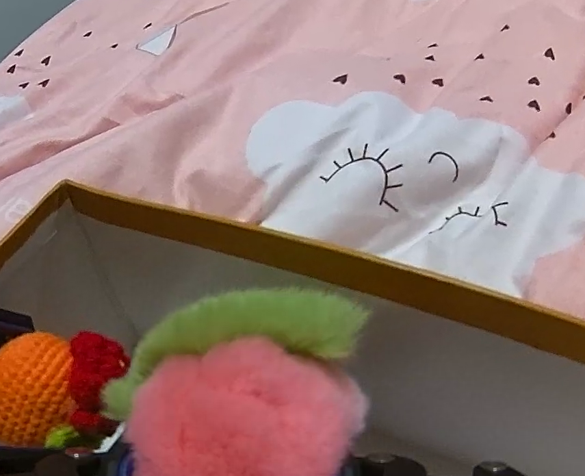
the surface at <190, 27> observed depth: 0.505 meters.
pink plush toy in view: True.
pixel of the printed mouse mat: Printed mouse mat not found.
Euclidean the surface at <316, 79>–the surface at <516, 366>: 0.272 meters.
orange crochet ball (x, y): <24, 389>
